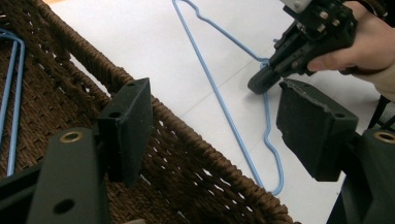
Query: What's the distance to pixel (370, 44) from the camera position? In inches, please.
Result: around 9.8 in
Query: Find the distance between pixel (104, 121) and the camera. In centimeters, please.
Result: around 7.6 cm
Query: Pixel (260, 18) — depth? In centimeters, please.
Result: around 45.9 cm
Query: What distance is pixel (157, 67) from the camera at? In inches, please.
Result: around 12.9 in
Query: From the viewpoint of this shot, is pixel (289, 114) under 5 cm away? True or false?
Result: false
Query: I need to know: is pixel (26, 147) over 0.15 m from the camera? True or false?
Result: true
